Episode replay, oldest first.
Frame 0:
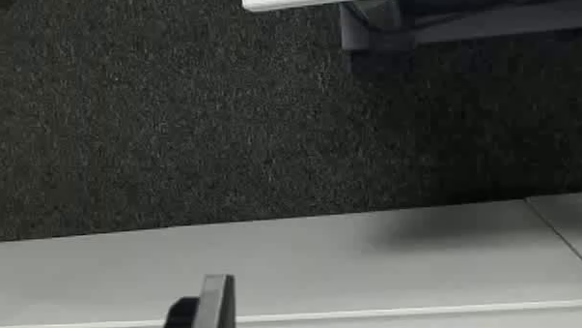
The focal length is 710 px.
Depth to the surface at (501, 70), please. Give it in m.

1.40

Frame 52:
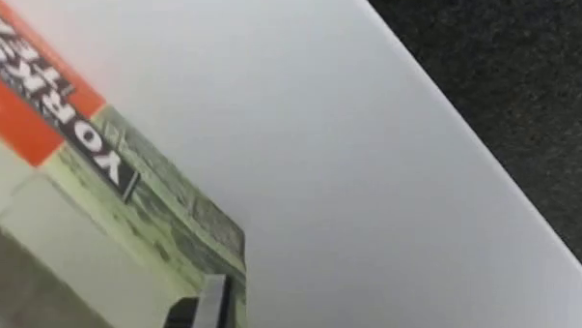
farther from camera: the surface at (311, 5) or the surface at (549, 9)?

surface at (549, 9)

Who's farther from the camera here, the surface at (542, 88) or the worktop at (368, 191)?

surface at (542, 88)

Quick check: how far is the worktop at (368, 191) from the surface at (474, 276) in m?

0.07

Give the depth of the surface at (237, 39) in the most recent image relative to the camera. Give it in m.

0.32

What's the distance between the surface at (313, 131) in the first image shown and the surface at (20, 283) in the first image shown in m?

0.69

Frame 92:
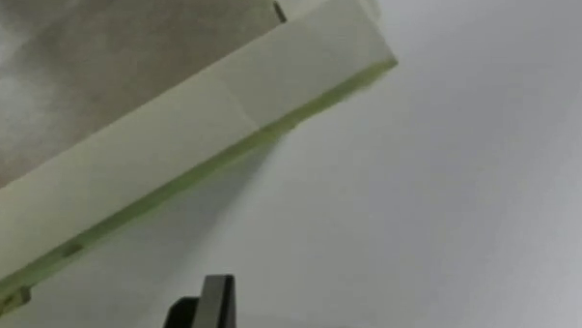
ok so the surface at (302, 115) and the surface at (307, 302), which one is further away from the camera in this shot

surface at (307, 302)

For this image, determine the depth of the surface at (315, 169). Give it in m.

0.29

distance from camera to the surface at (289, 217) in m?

0.29

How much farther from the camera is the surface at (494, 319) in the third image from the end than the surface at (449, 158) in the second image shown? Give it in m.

0.30

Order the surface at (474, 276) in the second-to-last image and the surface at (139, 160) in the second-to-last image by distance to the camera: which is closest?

surface at (139, 160) in the second-to-last image

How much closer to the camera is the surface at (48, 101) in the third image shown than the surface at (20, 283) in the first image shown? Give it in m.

0.80

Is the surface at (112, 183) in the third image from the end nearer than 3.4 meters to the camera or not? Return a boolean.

true

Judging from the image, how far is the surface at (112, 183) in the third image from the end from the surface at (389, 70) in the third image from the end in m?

0.65

